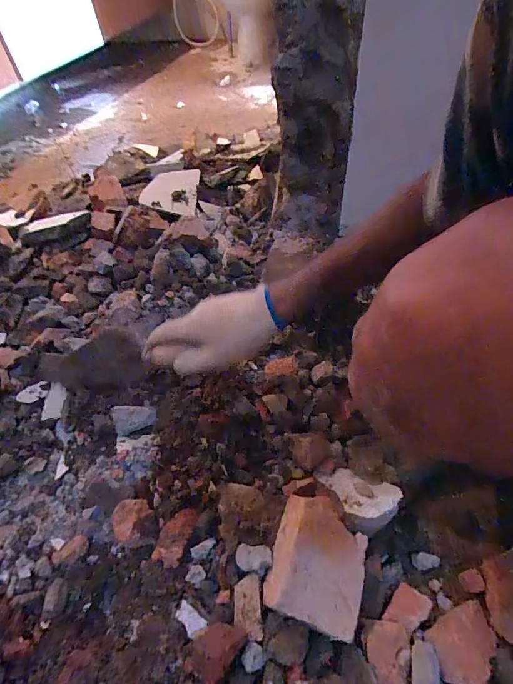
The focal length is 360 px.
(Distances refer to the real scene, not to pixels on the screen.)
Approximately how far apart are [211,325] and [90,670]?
380mm

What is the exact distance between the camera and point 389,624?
36.2 centimetres

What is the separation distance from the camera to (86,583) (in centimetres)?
43.2

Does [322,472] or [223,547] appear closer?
[223,547]

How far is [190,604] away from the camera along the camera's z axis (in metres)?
0.37

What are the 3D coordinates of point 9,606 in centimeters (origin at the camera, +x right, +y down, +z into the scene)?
(-27.6, 29.7, 40.5)

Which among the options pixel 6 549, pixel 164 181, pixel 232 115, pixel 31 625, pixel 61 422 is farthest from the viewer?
pixel 232 115

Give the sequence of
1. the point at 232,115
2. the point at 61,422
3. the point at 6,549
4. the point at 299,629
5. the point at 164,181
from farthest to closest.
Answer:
1. the point at 232,115
2. the point at 164,181
3. the point at 61,422
4. the point at 6,549
5. the point at 299,629

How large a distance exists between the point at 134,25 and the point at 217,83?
499 millimetres

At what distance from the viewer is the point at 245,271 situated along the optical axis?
63.9 cm

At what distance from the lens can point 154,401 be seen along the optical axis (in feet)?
1.79

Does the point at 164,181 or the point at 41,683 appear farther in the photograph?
the point at 164,181

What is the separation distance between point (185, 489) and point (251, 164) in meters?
0.80

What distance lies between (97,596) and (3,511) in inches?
6.77

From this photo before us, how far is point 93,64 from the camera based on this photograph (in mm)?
1435

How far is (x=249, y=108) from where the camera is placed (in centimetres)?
134.9

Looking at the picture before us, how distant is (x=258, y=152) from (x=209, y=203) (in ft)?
0.72

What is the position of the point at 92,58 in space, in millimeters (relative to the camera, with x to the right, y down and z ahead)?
(-649, -1126, 1437)

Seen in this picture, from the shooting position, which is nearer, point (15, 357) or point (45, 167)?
point (15, 357)

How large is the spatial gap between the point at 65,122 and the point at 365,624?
5.287ft

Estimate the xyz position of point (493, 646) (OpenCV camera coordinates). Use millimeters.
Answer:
(237, 305, 362)

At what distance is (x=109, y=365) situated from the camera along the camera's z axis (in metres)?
0.57

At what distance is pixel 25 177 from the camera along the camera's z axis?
112.8cm
